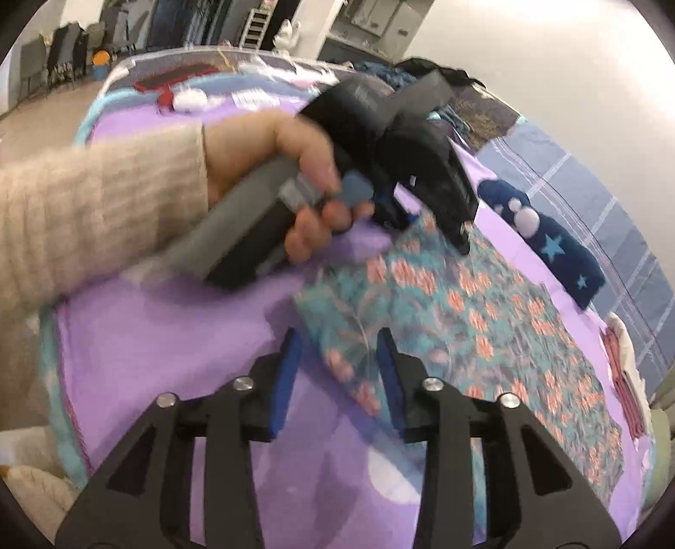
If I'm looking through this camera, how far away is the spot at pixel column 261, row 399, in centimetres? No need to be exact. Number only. 7
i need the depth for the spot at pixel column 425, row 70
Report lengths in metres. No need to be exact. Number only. 1.08
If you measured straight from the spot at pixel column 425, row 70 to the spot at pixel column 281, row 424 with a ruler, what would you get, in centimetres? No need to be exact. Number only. 163
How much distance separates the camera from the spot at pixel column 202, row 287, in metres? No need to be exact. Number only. 0.13
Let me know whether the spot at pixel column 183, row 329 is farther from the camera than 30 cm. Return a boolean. false
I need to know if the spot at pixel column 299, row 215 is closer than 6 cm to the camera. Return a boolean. false
